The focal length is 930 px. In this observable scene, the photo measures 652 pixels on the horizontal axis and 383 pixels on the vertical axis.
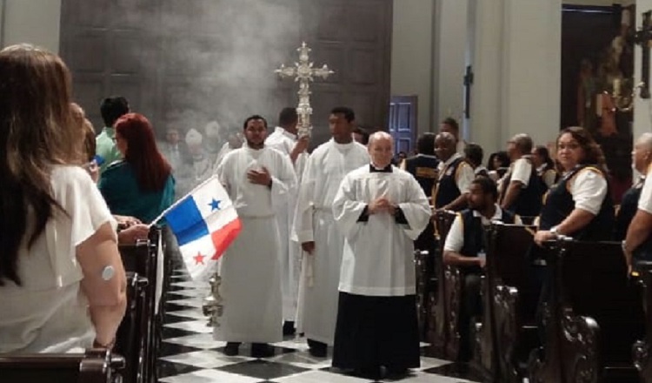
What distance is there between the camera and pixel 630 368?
4.90 metres

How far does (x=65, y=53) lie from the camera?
15352 mm

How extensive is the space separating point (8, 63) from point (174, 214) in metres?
1.82

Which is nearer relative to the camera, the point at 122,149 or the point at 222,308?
the point at 122,149

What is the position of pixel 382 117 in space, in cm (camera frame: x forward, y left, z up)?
(1631, -100, 130)

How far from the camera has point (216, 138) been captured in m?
15.3

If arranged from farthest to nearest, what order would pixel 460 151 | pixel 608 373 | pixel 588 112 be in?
1. pixel 588 112
2. pixel 460 151
3. pixel 608 373

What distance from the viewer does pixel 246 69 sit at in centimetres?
1574

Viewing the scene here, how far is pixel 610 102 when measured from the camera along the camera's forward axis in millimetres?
17328

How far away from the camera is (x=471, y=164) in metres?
9.02

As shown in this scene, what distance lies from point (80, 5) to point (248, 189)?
9126mm

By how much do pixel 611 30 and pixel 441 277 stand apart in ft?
40.2

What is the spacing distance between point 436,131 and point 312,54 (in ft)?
8.81

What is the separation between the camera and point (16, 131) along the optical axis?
7.70 feet

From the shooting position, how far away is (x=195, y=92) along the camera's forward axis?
51.2 ft

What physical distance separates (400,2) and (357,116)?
8.82ft

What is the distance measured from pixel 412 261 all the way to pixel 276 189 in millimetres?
1409

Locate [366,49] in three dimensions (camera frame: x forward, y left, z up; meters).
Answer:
(16.27, -0.71, 2.49)

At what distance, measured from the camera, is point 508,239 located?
20.7 feet

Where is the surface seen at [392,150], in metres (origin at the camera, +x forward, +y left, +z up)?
(6.77, -0.48, 0.30)

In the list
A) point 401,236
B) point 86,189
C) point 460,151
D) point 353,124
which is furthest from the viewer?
point 460,151

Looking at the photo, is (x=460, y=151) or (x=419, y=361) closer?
(x=419, y=361)

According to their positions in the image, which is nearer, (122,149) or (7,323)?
(7,323)
